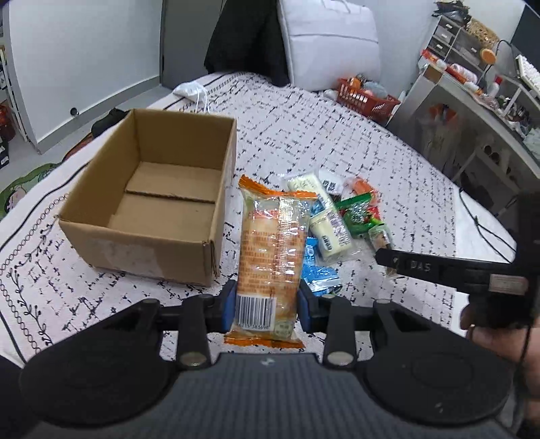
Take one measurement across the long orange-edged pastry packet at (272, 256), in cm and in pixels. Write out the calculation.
Real span ~ 8.5 cm
Endpoints: (265, 345), (278, 191)
Apparent span = sqrt((278 - 265)**2 + (345 - 191)**2) = 155 px
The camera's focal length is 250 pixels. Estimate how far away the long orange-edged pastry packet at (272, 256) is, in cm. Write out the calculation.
Depth = focal length * real span / apparent span = 250 * 8.5 / 155 = 13.7 cm
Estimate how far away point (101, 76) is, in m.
0.96
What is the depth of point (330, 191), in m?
0.34
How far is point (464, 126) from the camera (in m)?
0.62
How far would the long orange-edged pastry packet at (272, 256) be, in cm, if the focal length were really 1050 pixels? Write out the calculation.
Depth = focal length * real span / apparent span = 1050 * 8.5 / 155 = 57.6 cm
